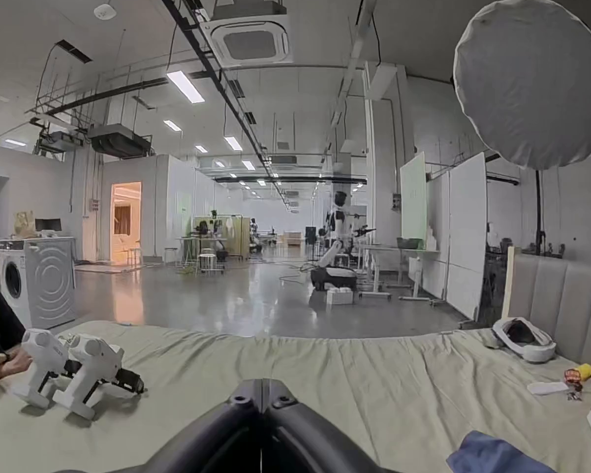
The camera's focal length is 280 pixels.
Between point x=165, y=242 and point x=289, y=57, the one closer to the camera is point x=289, y=57.
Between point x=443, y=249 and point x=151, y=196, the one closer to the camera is point x=443, y=249.
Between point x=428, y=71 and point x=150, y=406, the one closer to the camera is point x=150, y=406.
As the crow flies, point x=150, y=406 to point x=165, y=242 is 6.64 meters.
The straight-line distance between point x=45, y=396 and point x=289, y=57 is 4.08 meters.
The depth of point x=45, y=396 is 0.39 meters.
